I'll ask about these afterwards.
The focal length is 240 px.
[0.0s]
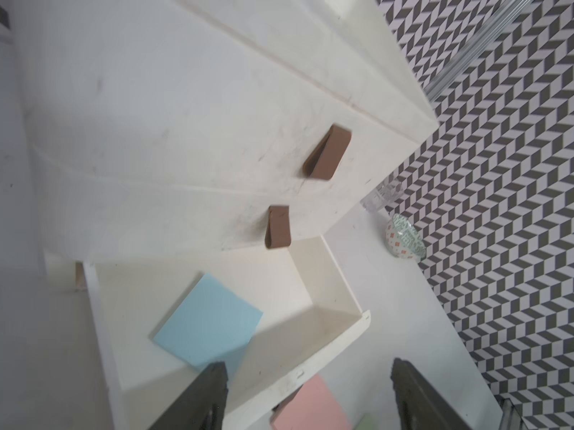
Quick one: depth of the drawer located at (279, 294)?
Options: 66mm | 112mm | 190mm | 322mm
322mm
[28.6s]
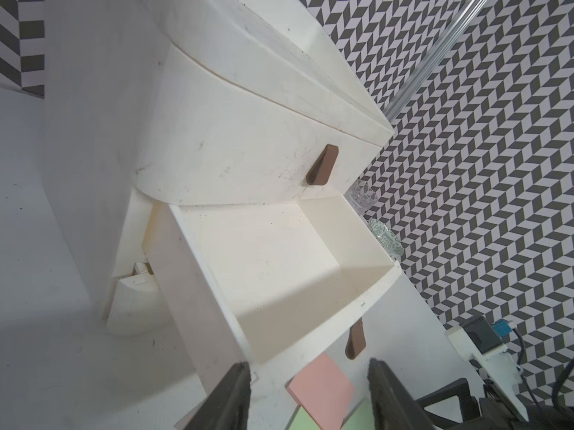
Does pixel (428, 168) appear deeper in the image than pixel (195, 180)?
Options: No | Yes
Yes
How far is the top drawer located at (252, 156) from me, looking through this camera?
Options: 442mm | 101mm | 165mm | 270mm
165mm
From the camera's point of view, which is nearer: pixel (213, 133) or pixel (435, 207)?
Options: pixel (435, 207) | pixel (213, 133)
pixel (213, 133)
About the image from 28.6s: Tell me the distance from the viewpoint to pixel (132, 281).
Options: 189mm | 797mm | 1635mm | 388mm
189mm
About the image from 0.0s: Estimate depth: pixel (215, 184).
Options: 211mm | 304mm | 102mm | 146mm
146mm
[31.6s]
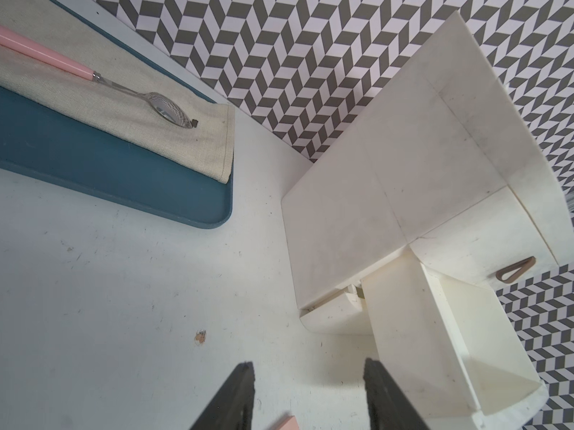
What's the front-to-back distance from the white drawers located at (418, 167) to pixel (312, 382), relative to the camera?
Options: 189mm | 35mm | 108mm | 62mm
35mm
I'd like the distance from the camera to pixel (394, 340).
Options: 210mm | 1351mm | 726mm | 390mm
210mm
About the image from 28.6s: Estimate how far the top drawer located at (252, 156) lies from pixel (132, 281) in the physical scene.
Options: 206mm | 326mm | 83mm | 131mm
131mm
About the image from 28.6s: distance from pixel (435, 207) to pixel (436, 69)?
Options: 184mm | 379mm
379mm
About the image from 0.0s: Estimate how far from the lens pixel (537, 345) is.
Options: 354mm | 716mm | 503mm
503mm
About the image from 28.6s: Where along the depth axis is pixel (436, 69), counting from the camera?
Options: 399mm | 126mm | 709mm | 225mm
709mm
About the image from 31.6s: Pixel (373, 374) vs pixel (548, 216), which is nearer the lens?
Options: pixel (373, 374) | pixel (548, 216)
pixel (373, 374)
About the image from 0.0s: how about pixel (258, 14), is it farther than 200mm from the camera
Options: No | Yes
No
